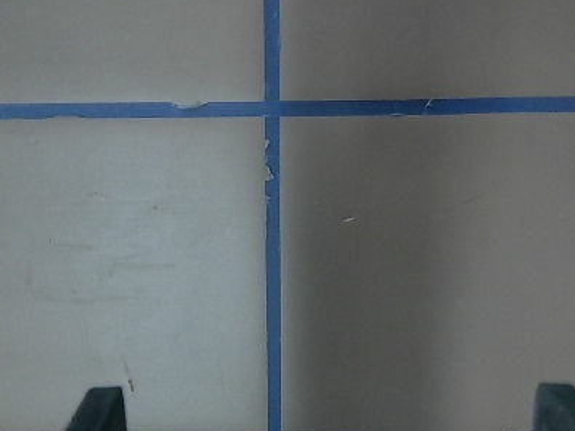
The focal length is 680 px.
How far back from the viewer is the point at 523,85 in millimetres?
438

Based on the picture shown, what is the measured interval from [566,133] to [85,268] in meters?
0.33

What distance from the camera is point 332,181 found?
450 mm

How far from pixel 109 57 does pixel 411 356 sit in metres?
0.28

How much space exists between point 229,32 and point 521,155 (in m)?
0.20

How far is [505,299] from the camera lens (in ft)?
1.53

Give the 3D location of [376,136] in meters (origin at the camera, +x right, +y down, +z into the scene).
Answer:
(0.057, -0.051, 0.444)

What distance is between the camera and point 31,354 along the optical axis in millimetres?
475

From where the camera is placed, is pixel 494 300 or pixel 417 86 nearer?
pixel 417 86

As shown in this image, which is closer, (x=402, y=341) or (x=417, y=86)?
(x=417, y=86)

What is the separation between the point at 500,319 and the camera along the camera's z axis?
47.1 centimetres

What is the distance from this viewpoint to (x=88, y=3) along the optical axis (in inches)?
16.76

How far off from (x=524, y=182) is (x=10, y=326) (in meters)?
0.36

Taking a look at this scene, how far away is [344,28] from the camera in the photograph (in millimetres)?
430

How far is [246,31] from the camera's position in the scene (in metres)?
0.43

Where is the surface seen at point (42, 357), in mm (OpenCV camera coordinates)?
(-172, 100, 475)

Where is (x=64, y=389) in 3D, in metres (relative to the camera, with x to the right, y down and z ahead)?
(-0.159, 0.124, 0.480)

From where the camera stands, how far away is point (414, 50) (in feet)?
1.42

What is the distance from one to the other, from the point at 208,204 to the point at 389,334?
15.4 centimetres

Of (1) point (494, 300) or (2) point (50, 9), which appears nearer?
(2) point (50, 9)

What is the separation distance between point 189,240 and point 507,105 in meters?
0.23
